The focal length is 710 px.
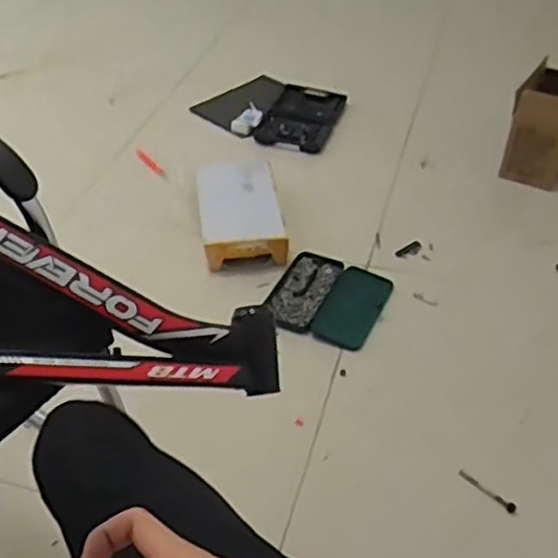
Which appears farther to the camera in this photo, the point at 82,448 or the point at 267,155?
the point at 267,155

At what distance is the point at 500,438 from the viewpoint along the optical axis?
139.8 centimetres

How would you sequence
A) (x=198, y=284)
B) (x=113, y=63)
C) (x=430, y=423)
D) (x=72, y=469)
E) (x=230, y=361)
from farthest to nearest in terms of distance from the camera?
(x=113, y=63) → (x=198, y=284) → (x=430, y=423) → (x=230, y=361) → (x=72, y=469)

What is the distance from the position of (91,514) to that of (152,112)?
171.8 centimetres

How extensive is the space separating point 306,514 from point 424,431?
31.7cm

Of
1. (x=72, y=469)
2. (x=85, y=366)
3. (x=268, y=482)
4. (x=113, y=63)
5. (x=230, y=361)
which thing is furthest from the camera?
(x=113, y=63)

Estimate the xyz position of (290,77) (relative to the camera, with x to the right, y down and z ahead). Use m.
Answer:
(0.036, -0.634, 2.326)

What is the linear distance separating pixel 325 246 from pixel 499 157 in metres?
0.484

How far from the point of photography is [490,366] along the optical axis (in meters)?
1.527

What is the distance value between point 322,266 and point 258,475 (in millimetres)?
560

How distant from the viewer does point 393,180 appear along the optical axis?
189.8 centimetres

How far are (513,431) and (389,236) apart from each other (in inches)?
22.45

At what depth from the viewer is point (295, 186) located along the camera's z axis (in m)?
1.981

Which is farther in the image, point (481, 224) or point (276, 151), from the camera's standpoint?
point (276, 151)

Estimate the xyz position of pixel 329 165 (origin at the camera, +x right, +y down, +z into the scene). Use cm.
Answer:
(13.9, -30.9, 199.8)

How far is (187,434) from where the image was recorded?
1.229 metres

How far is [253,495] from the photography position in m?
1.246

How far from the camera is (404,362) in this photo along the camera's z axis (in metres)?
1.537

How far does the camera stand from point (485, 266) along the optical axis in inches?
64.89

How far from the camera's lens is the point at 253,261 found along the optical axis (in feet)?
5.414

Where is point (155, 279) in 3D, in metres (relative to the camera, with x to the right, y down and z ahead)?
(-0.302, 0.002, 1.741)

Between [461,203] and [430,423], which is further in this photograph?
[461,203]

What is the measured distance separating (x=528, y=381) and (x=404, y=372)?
0.825ft
